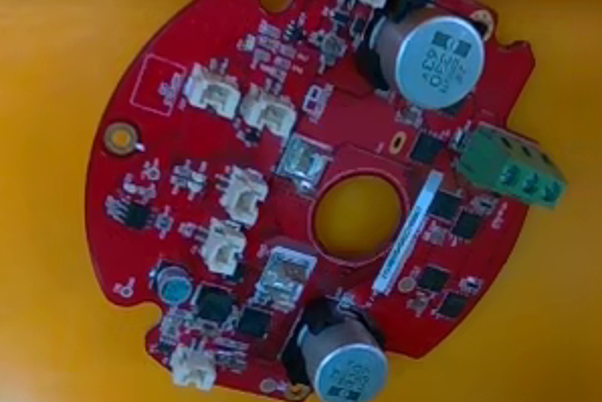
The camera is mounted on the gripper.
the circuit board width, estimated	3.6 in
